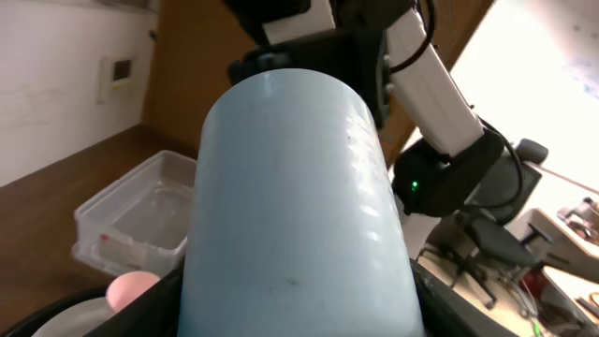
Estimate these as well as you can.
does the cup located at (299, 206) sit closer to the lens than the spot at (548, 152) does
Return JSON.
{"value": true}

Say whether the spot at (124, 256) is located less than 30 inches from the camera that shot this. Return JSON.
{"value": true}

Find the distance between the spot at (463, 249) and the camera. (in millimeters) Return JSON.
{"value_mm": 2862}

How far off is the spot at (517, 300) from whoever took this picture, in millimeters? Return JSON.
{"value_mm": 2800}

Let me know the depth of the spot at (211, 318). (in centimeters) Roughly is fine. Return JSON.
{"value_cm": 6}

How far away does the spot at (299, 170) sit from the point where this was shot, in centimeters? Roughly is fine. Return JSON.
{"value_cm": 8}

